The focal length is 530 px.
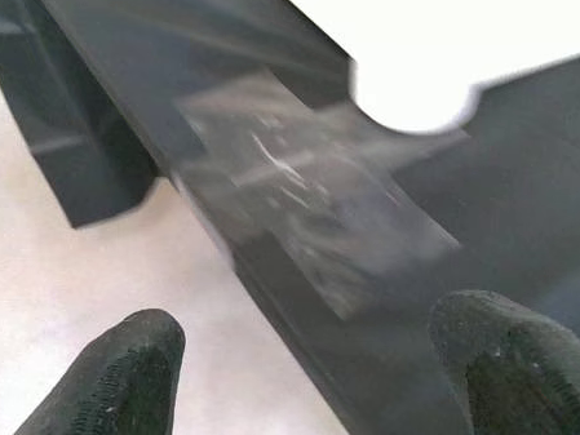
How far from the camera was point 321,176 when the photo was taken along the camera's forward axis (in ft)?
0.900

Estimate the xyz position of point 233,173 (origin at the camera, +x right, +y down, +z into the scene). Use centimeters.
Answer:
(-3.0, -2.3, 28.0)

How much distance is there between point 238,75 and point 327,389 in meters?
0.214

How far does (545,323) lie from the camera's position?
79 mm

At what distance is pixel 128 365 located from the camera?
3.02 inches

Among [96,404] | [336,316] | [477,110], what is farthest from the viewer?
[477,110]

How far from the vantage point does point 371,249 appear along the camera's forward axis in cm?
24.0

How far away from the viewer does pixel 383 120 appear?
0.293 meters

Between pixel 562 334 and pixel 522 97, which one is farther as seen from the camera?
pixel 522 97

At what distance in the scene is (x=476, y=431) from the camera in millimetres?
84

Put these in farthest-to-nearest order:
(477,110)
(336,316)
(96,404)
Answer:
(477,110), (336,316), (96,404)

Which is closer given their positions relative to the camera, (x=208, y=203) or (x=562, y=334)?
(x=562, y=334)

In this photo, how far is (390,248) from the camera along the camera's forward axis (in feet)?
0.788

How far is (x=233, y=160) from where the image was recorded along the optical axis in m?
0.287

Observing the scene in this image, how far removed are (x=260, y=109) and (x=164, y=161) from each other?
0.213 ft

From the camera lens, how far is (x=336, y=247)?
0.243 meters

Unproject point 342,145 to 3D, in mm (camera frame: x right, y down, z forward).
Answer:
(29, -39, 288)

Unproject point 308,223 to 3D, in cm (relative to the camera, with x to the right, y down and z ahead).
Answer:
(0.9, 0.3, 25.4)

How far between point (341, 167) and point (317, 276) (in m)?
0.070

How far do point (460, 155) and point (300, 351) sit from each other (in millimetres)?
137

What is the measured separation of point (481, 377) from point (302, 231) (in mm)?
171
